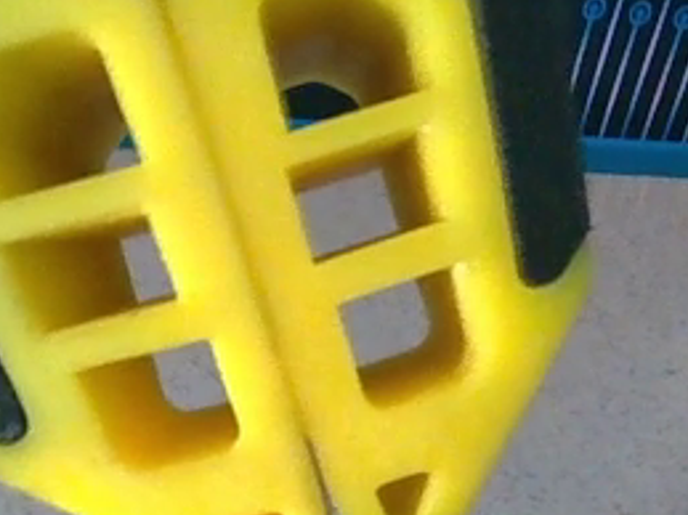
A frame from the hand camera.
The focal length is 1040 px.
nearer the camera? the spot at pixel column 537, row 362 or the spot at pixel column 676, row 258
spot at pixel column 537, row 362
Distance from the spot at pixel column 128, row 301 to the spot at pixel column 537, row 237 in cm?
3.4
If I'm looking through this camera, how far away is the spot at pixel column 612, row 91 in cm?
78.7
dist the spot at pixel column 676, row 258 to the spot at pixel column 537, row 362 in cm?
59.0
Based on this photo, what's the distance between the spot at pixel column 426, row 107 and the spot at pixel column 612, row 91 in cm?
74.7
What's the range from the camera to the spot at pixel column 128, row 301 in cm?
8.6
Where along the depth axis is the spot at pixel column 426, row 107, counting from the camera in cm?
7.3
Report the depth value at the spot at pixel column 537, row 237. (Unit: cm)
7.8
